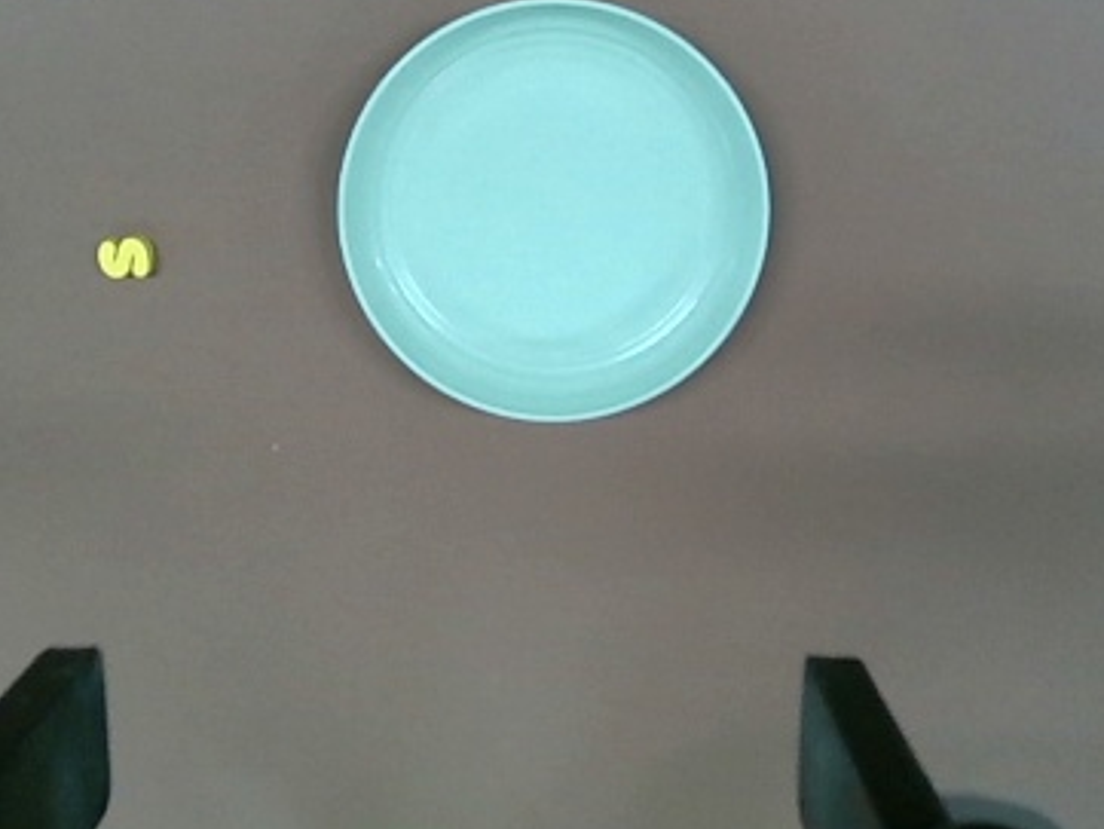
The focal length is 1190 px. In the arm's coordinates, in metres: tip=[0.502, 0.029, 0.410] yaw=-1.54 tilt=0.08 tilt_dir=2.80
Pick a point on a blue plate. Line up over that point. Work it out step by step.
Blue plate: pixel (552, 185)
Going straight down, the gripper lands at: (536, 216)
Error right in the picture ≈ 0.007 m
Error up in the picture ≈ 0.015 m
Picture right, in the arm's axes = (cos(yaw), sin(yaw)) = (cos(-1.54), sin(-1.54)) = (0.031, -1.000)
Picture up, in the arm's axes = (-sin(yaw), cos(yaw)) = (1.000, 0.031)
Move = error right × picture right + error up × picture up = 0.007 × (0.031, -1.000) + 0.015 × (1.000, 0.031) = (0.015, -0.007) m
Goal = tip + move = (0.502, 0.029) + (0.015, -0.007) = (0.517, 0.022) m
Distance to move = √(0.015² + (-0.007)²) = 0.017 m
Already lined up (within 0.02 m)? 0.017 < 0.02, so yes
